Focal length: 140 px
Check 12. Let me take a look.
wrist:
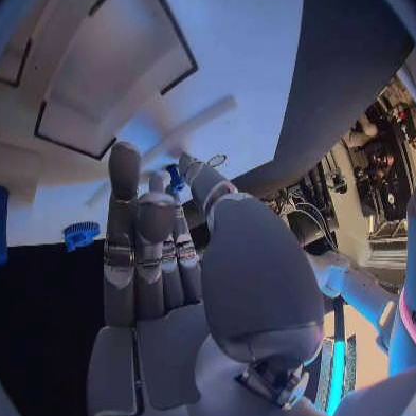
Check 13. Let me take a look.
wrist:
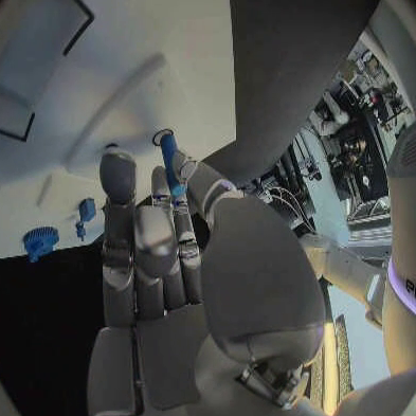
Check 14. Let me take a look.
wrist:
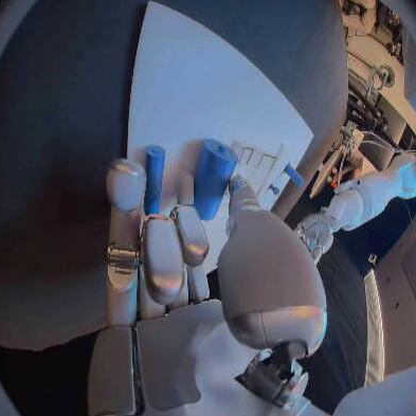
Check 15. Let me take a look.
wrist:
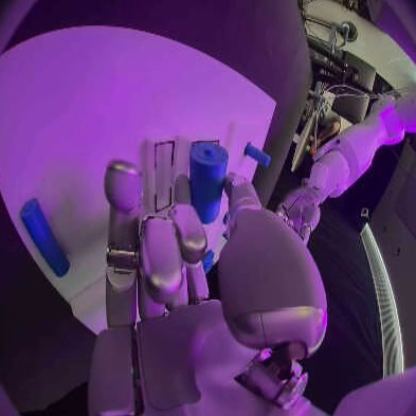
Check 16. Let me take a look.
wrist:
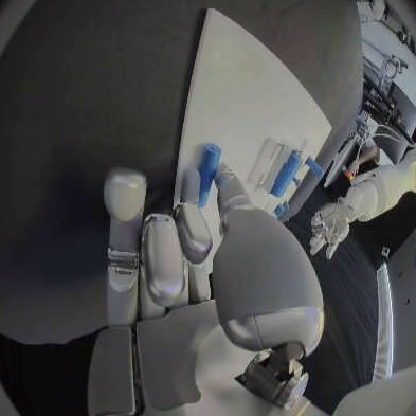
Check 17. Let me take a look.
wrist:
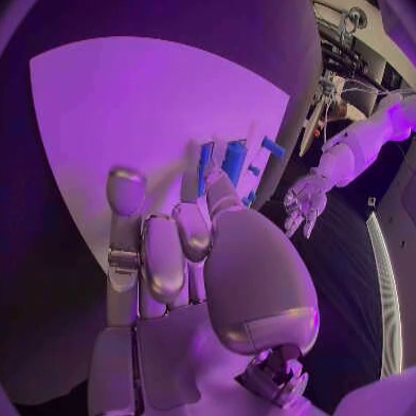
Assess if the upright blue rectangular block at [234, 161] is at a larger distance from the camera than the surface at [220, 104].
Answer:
Yes.
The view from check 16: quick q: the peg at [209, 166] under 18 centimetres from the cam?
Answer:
Yes.
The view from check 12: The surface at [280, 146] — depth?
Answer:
20.4 centimetres.
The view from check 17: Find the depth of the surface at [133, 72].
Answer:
6.9 centimetres.
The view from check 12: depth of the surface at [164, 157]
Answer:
12.1 centimetres.
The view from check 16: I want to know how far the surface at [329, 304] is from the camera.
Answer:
80.4 centimetres.
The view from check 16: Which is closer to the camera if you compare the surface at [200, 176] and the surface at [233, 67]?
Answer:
The surface at [233, 67].
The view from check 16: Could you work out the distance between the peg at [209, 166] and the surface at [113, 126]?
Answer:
7.6 centimetres.
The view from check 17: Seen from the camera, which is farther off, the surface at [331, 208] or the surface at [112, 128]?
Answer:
The surface at [331, 208].
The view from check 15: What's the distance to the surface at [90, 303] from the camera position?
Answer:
11.4 centimetres.
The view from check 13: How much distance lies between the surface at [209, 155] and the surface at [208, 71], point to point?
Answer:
14.6 centimetres.
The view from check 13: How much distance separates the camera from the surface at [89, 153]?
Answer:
9.6 centimetres.
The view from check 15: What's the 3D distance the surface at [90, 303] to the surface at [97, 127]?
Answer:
14.8 centimetres.
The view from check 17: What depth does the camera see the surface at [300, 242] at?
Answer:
102.2 centimetres.
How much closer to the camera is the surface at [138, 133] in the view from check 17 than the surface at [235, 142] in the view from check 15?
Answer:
11.6 centimetres.
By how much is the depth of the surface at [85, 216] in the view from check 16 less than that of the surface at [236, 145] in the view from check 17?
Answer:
7.0 centimetres.
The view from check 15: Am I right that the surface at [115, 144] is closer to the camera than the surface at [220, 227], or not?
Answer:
Yes.
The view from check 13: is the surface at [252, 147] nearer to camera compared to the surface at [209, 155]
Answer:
No.
